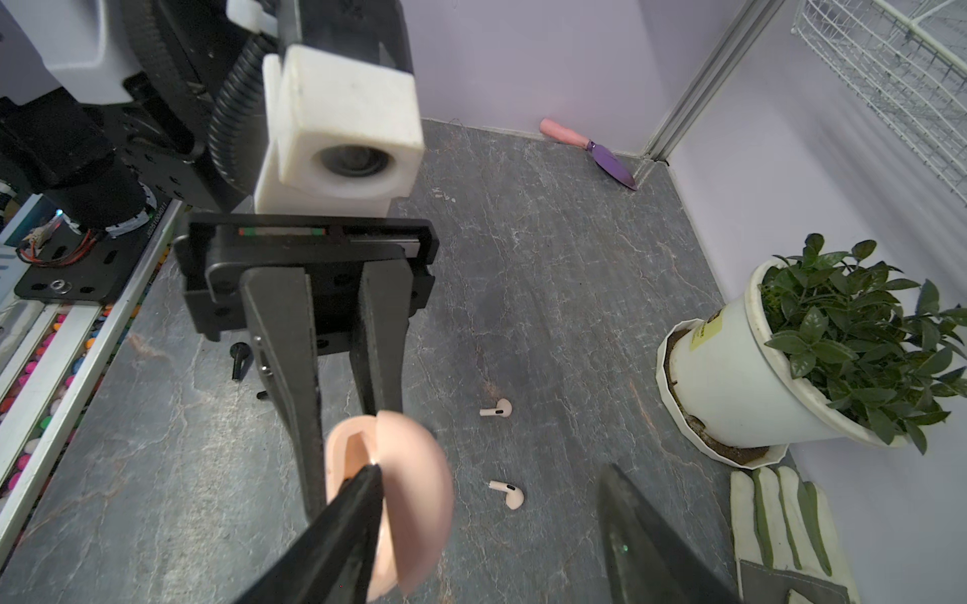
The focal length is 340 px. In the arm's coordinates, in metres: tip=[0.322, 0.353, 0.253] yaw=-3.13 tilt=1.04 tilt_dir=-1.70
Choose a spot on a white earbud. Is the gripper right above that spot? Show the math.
White earbud: pixel (515, 496)
Where the gripper would land: (422, 507)
Gap right in the image ≈ 0.084 m
Gap up in the image ≈ 0.008 m
Image right, in the arm's axes = (cos(yaw), sin(yaw)) = (cos(-3.13), sin(-3.13)) = (-1.000, -0.012)
Image up, in the arm's axes = (-sin(yaw), cos(yaw)) = (0.012, -1.000)
Move = gap right * image right + gap up * image up = 0.084 * (-1.000, -0.012) + 0.008 * (0.012, -1.000) = (-0.084, -0.009) m
Target = tip + move = (0.322, 0.353) + (-0.084, -0.009) = (0.238, 0.344) m
Length of the move = sqrt((-0.084)^2 + (-0.009)^2) = 0.084 m
Lined up (within 0.02 m)? 0.084 >= 0.02, so no
